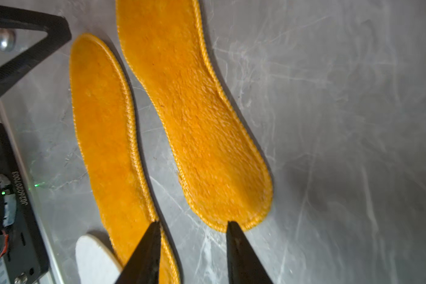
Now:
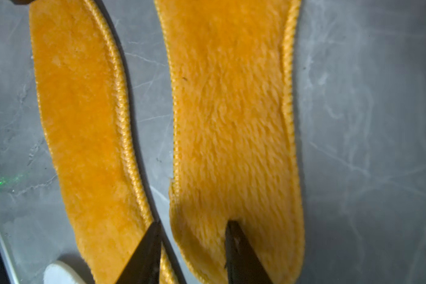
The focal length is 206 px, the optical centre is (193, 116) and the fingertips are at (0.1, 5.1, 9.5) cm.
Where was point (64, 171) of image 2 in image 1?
[92, 168]
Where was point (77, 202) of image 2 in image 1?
[100, 189]
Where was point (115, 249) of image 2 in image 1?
[126, 219]
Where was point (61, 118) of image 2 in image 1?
[90, 131]
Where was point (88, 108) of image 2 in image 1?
[109, 124]
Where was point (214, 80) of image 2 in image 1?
[176, 99]
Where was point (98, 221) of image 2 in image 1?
[114, 200]
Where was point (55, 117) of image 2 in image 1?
[86, 130]
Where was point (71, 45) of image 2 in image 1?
[97, 82]
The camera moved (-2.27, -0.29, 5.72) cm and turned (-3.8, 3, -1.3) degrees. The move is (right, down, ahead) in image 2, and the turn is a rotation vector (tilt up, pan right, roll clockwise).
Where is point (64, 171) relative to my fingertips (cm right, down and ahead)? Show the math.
Match in image 1: (92, 168)
Lens distortion: small
Corrected for the turn = (92, 168) rotated by (3.8, -3, 1.3) degrees = (79, 152)
Disparity in y = 152 - 171 = -19 px
Pixels from centre = 152 - 116 = 36 px
Depth = (focal length * move down - pixels from centre * move ahead) / disparity = (206 * (-0.29) - 36 * 5.72) / (-19) = (-59.74 - 205.92) / (-19) = -265.66 / (-19) = 14.0 cm
Right of the camera: about -8.8 cm
Down from the camera: about 3.5 cm
Offset = (right, down, depth) - fingertips = (-8.8, 3.5, 14.0) - (0.1, 5.1, 9.5) = (-8.9, -1.6, 4.5) cm
Between the fingers? no
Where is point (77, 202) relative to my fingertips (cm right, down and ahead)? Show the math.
Match in image 1: (100, 189)
Lens distortion: small
Corrected for the turn = (100, 189) rotated by (3.8, -3, 1.3) degrees = (87, 173)
Disparity in y = 173 - 202 = -29 px
Pixels from centre = 173 - 116 = 57 px
Depth = (focal length * move down - pixels from centre * move ahead) / disparity = (206 * (-0.29) - 57 * 5.72) / (-29) = (-59.74 - 326.04) / (-29) = -385.78 / (-29) = 13.3 cm
Right of the camera: about -7.5 cm
Down from the camera: about 5.2 cm
Offset = (right, down, depth) - fingertips = (-7.5, 5.2, 13.3) - (0.1, 5.1, 9.5) = (-7.6, 0.1, 3.8) cm
Between the fingers? no
